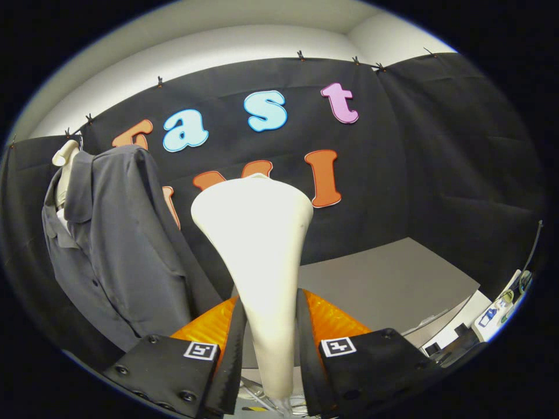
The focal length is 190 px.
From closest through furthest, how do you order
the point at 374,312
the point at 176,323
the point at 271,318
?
the point at 271,318
the point at 176,323
the point at 374,312

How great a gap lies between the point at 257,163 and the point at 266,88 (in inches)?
18.13

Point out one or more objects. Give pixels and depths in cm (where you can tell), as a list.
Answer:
- cream-white garment steamer (259, 256): 11.9 cm
- grey tabletop (393, 285): 33.7 cm
- pale mannequin form (64, 169)
- dark grey button-up shirt (119, 250): 22.7 cm

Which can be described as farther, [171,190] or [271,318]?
[171,190]

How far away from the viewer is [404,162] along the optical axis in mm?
957

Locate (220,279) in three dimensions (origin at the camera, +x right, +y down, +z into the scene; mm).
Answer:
(-346, 475, 1019)

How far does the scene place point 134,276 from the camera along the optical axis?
0.763 ft

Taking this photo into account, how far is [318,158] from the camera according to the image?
3.008 feet

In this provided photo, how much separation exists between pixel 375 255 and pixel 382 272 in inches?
3.36

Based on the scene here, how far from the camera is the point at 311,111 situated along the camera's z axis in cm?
83.8

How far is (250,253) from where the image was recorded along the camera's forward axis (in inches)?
4.67

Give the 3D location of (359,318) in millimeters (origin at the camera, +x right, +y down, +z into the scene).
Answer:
(153, 228, 275)

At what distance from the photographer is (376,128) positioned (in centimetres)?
89.8

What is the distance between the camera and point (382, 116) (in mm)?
877

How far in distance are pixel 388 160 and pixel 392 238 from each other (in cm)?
57.1

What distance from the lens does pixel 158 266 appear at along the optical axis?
23.3 centimetres

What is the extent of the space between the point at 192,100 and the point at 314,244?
43.44 inches

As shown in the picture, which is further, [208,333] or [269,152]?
[269,152]
